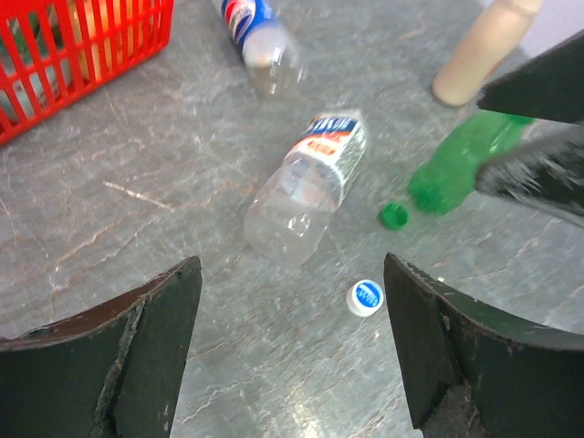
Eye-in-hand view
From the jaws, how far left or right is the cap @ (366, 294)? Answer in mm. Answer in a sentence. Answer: Compared with the fingertips, the cap @ (366, 294) sits off to the side by 64mm to the right.
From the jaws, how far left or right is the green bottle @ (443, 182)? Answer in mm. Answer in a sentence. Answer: Compared with the fingertips, the green bottle @ (443, 182) sits off to the side by 152mm to the right.
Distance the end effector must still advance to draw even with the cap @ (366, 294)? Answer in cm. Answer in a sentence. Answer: The approach-axis offset between the TCP and the cap @ (366, 294) is 7.6cm.
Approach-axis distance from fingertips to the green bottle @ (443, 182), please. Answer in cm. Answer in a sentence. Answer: Projected onto the approach axis, the distance from the fingertips to the green bottle @ (443, 182) comes to 18.4cm.
